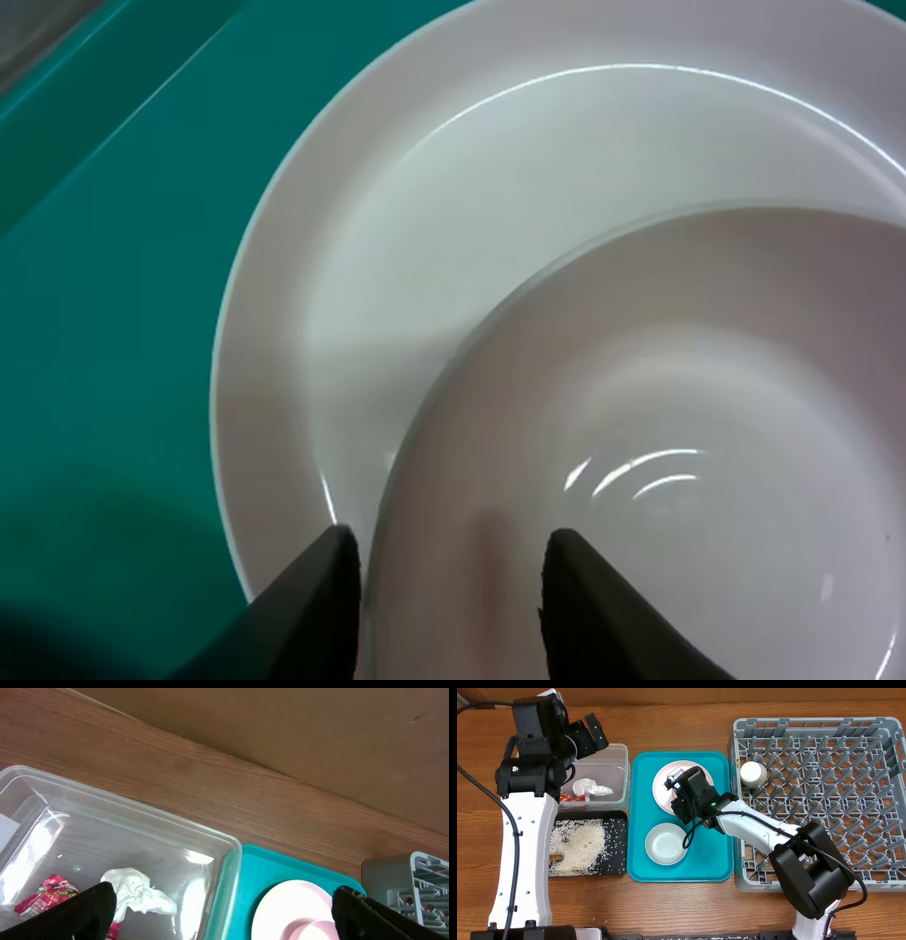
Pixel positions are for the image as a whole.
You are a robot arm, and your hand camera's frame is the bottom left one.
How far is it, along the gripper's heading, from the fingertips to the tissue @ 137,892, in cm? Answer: 16.5 centimeters
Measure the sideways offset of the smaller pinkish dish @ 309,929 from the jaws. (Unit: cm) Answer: 15.2 centimeters to the right
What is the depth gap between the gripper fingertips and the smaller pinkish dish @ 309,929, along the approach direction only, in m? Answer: 0.205 meters
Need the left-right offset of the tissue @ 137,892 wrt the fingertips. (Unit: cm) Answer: 12.2 centimeters to the left
